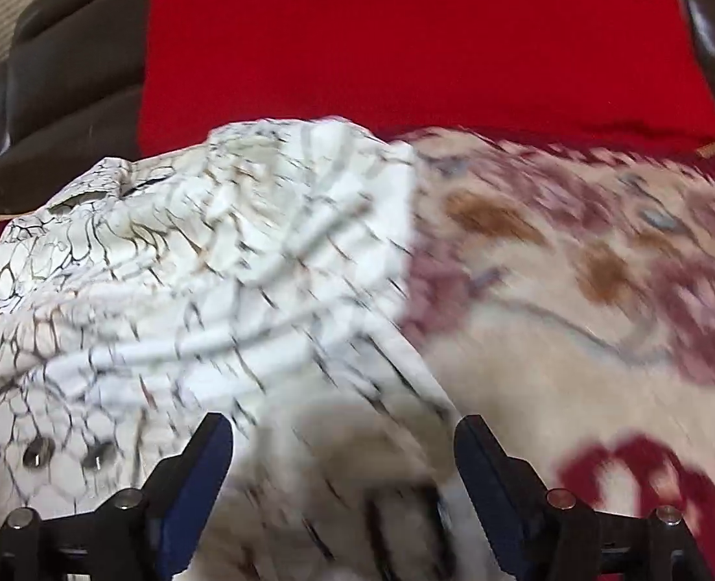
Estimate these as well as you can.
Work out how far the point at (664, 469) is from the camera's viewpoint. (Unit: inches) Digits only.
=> 4.4
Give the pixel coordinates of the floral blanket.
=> (657, 309)
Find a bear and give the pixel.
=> Not in this picture.
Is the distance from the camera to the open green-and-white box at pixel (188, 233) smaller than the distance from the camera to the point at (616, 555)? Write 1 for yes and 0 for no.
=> No open green-and-white box in view.
